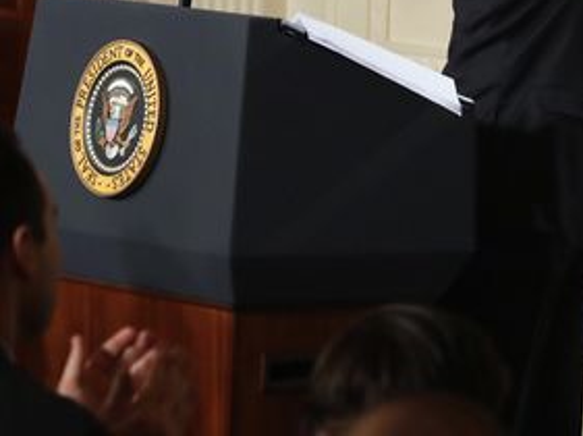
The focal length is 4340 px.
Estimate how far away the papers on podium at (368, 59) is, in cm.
627.7
